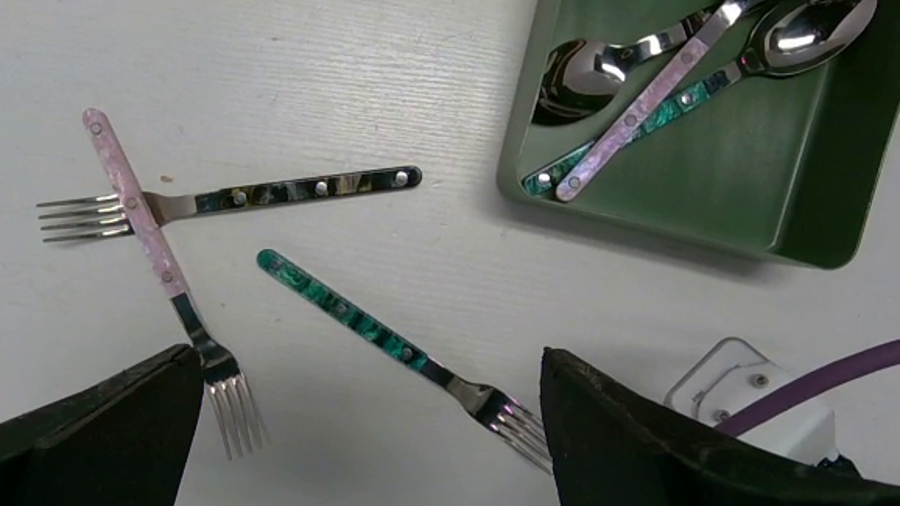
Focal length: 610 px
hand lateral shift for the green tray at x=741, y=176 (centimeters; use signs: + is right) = +21
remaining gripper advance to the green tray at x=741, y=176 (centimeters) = 20
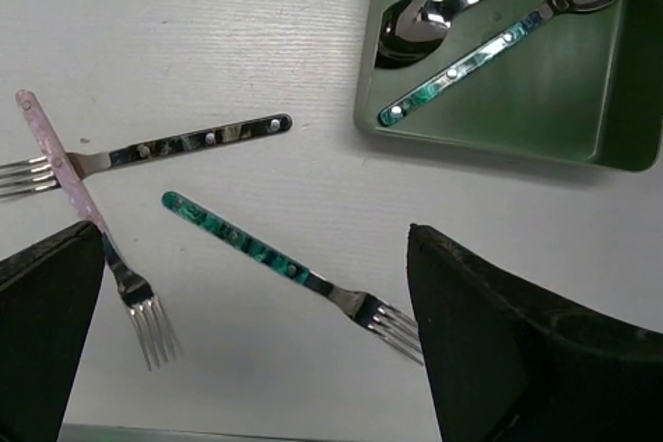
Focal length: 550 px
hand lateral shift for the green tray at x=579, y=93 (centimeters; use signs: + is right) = +22
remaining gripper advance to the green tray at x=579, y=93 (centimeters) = 21
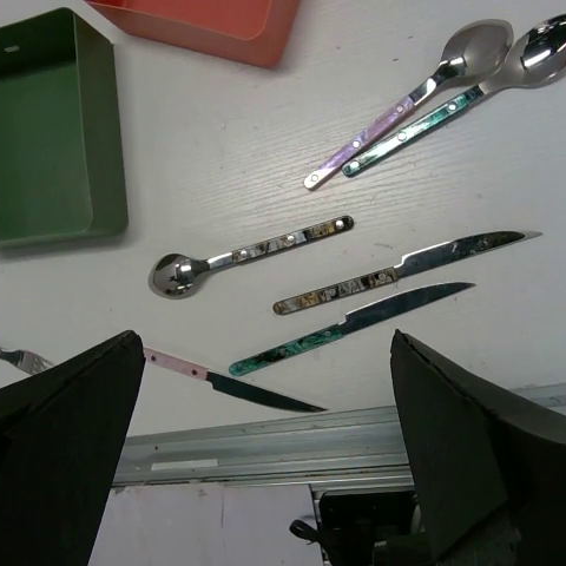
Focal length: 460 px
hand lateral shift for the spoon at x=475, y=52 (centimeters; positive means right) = +16
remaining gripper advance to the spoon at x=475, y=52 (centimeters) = 31
